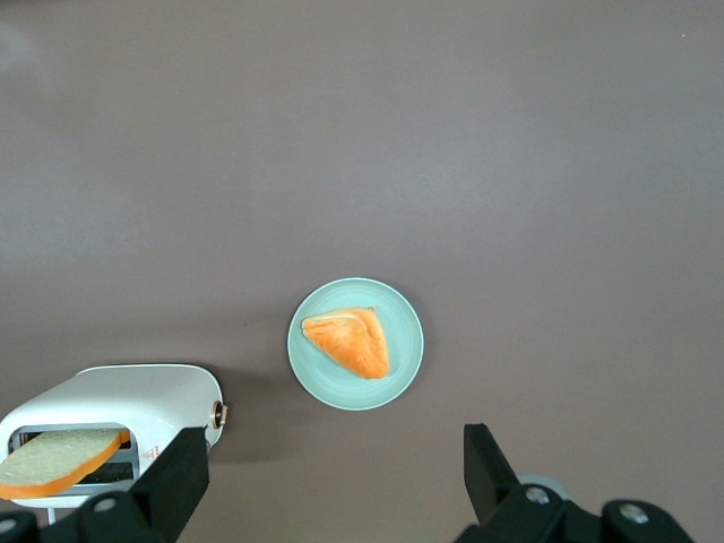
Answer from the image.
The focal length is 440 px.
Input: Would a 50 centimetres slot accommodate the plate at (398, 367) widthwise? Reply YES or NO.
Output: YES.
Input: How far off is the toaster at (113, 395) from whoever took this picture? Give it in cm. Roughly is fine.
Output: 54 centimetres.
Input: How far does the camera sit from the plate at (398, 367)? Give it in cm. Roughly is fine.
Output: 66 centimetres.
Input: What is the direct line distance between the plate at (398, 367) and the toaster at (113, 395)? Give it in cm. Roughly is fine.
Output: 38 centimetres.
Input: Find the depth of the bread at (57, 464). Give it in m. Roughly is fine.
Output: 0.47 metres.
